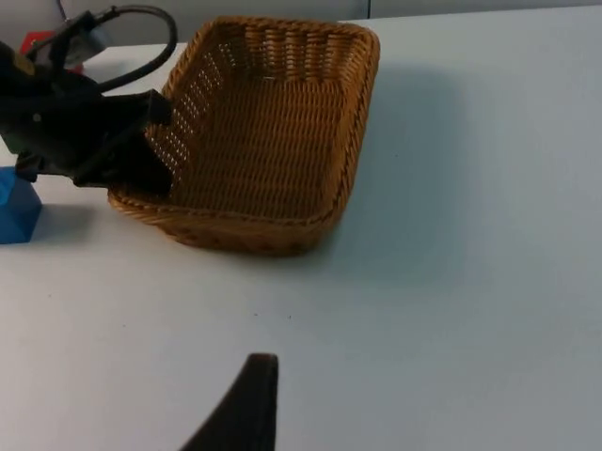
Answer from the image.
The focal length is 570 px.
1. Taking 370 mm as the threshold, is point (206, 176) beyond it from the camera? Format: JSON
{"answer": true}
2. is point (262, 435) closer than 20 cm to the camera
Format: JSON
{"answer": true}
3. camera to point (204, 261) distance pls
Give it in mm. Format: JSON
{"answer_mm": 494}
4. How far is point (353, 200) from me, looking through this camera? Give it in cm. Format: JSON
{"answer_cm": 53.2}
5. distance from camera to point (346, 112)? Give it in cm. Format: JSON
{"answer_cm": 56.9}
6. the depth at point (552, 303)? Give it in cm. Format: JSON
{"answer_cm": 44.8}
